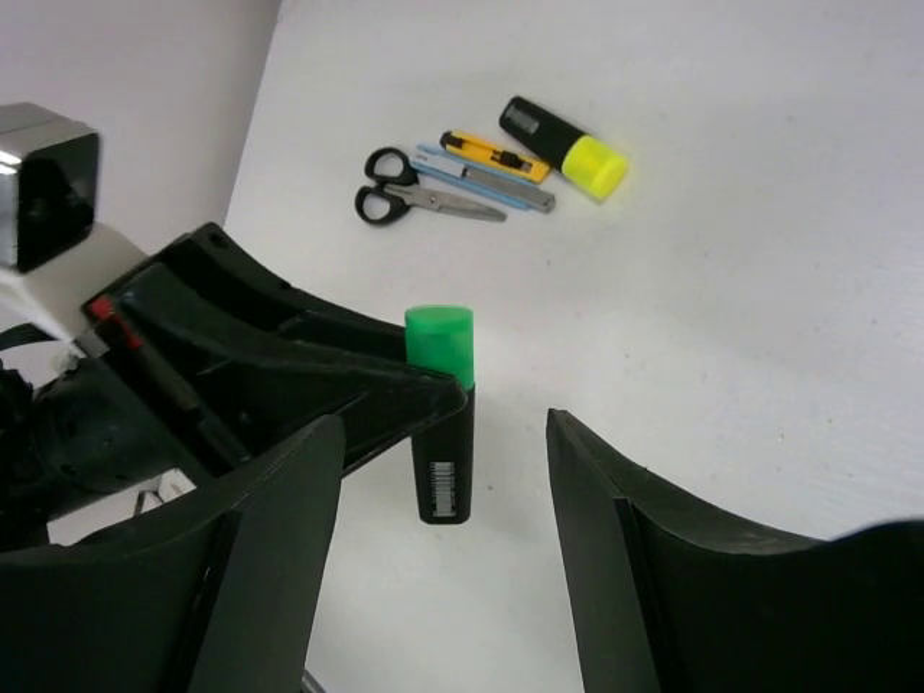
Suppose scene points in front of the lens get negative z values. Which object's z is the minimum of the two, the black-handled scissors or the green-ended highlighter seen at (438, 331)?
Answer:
The black-handled scissors
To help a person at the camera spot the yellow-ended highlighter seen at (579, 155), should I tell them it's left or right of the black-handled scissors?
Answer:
Right
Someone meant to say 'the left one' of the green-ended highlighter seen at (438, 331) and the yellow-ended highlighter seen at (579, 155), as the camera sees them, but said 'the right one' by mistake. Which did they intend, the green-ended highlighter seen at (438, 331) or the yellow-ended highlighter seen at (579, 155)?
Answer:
The green-ended highlighter
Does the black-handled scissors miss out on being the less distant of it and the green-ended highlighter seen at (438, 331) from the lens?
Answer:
Yes
